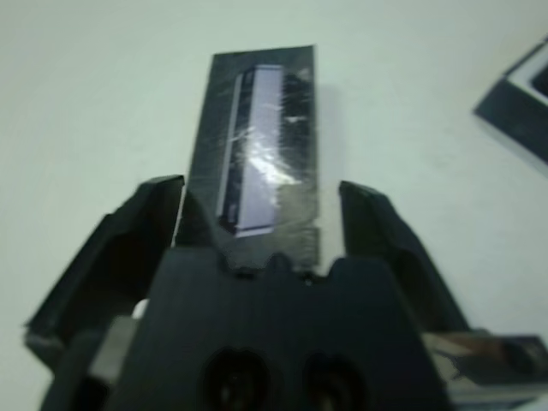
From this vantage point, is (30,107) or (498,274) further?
(30,107)

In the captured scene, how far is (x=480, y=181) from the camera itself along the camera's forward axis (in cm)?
11.1

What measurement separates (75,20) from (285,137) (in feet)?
0.85

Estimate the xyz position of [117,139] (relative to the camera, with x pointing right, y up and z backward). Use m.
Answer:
(-0.088, 0.042, -0.157)

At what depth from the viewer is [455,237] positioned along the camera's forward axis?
104 mm

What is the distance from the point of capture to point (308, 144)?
10.1 cm

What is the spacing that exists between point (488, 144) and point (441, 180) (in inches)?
1.22

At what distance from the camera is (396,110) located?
13.2 centimetres

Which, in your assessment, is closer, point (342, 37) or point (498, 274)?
point (498, 274)

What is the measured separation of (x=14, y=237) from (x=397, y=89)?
229 millimetres

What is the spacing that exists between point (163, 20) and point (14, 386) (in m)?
0.25

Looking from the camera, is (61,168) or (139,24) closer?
(61,168)

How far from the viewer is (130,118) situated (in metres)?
0.16

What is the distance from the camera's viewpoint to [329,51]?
0.514 feet

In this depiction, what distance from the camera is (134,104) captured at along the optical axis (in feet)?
0.55

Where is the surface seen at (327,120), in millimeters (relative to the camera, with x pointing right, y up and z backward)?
(37, 47, -136)

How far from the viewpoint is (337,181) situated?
0.12 meters
